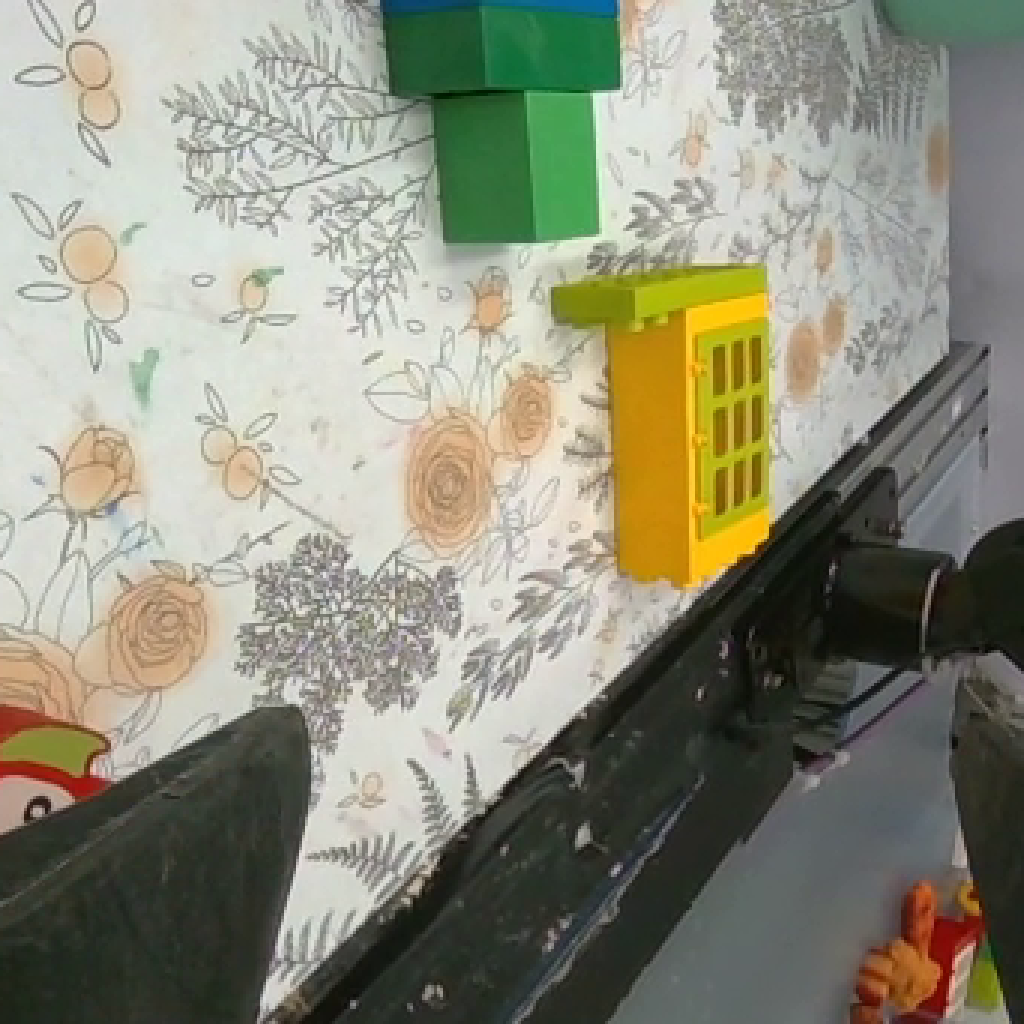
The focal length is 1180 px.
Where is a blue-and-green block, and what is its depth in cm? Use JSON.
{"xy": [519, 160], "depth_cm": 30.8}
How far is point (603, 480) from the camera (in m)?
0.419
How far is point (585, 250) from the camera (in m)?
0.388
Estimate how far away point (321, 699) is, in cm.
31.3
